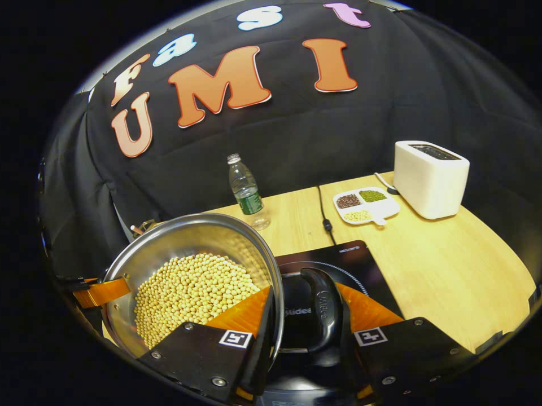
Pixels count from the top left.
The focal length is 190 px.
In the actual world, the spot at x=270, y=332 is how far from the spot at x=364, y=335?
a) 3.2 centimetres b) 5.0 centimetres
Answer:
b
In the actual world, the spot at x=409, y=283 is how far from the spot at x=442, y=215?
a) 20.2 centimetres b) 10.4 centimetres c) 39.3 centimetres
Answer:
a
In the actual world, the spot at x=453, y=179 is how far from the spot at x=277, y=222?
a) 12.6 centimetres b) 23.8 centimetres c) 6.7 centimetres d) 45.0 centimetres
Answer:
d
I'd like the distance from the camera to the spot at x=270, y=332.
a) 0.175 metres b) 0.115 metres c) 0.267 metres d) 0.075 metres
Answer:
d
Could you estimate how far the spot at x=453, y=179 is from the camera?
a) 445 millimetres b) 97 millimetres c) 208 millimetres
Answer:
c
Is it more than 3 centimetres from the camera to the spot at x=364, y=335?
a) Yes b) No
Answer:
a
